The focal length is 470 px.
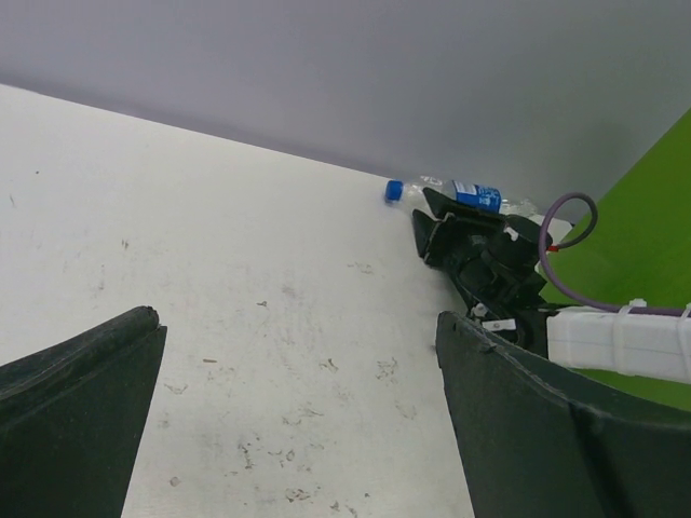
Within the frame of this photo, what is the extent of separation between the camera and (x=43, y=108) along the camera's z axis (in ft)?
1.771

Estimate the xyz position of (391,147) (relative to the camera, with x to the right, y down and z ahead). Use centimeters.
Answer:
(7.0, -17.4, 73.9)

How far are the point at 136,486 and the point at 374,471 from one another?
0.205 m

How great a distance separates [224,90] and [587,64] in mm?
518

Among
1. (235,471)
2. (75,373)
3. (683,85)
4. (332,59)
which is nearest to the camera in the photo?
(75,373)

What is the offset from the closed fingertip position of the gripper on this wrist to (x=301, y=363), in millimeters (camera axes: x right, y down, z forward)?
(-29, 86, 319)

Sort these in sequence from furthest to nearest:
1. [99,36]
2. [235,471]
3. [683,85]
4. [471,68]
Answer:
[683,85]
[471,68]
[99,36]
[235,471]

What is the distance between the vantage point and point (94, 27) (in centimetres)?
52.1

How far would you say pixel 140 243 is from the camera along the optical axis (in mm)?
476

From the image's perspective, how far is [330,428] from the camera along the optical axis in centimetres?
43.5

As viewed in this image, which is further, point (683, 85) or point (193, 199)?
point (683, 85)

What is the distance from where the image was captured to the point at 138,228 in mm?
489

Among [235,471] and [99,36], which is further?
[99,36]

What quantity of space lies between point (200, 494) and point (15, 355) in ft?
0.607

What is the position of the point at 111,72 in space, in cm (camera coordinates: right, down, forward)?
(-29.2, -23.3, 56.4)

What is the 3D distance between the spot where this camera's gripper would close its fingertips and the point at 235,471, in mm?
282

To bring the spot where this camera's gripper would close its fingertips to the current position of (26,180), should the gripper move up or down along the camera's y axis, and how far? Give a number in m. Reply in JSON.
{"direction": "up", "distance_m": 0.101}

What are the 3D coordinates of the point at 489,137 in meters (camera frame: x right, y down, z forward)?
(0.229, -0.193, 0.764)

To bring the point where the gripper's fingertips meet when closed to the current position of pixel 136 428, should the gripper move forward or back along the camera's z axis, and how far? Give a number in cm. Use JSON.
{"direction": "back", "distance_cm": 2.5}

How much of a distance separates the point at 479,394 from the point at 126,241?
44.6 centimetres

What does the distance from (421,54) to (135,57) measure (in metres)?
0.367

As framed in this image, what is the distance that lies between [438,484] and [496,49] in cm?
55.0

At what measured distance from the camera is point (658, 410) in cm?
7.7

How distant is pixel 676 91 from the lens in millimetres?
765

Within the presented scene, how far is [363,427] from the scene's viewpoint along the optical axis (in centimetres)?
45.0

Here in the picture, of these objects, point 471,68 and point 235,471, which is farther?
point 471,68

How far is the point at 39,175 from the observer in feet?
1.560
